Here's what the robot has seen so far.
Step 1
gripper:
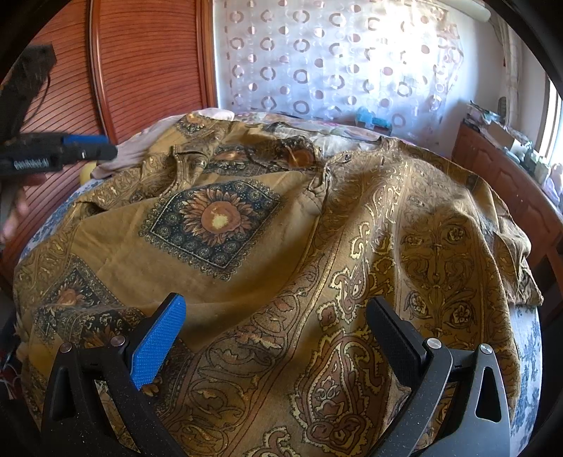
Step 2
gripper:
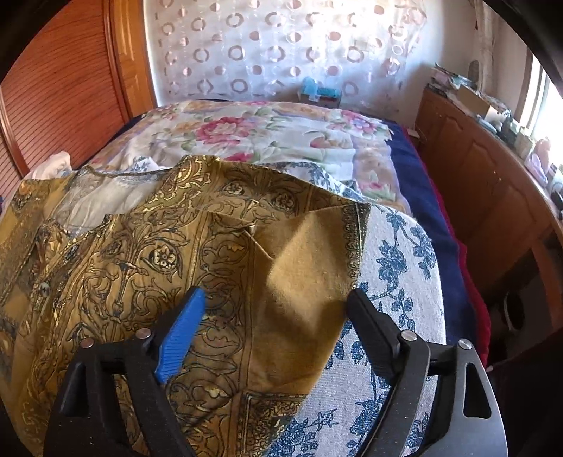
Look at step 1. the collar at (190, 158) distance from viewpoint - 24.7cm
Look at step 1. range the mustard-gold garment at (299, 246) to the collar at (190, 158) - 18.6cm
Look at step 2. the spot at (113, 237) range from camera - 13.0cm
